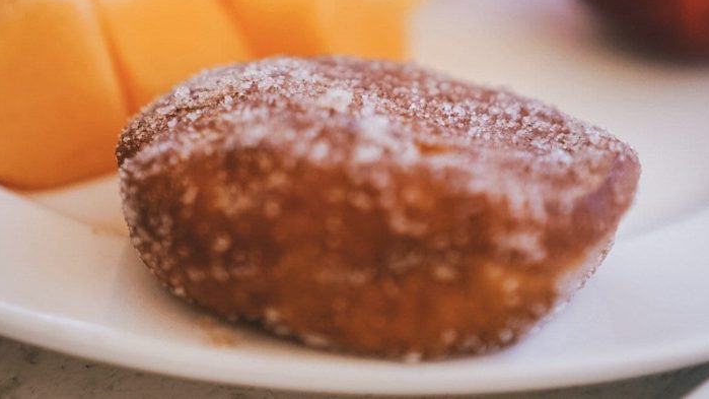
As the crow flies, the golden brown fried crust @ x=371, y=204 to the cantaloupe chunk @ x=7, y=82 is 75 millimetres.
Judging by eye, the cantaloupe chunk @ x=7, y=82 is 247 millimetres from the camera.
A straight line from pixel x=341, y=192 to pixel x=267, y=270 would be 15 millimetres long.
Pixel x=639, y=100 is at a depth of 300 millimetres.
Looking through the camera, the golden brown fried crust @ x=371, y=204 is about 203 millimetres away.
